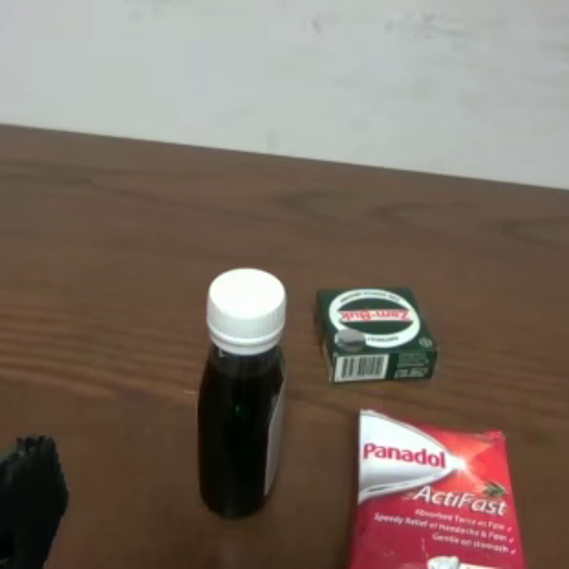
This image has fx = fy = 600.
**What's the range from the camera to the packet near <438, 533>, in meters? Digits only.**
0.234

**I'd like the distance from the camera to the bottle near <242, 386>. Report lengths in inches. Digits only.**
9.0

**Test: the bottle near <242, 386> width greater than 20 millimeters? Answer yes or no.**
yes

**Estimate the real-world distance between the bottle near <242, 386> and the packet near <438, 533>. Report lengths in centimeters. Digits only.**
9.7

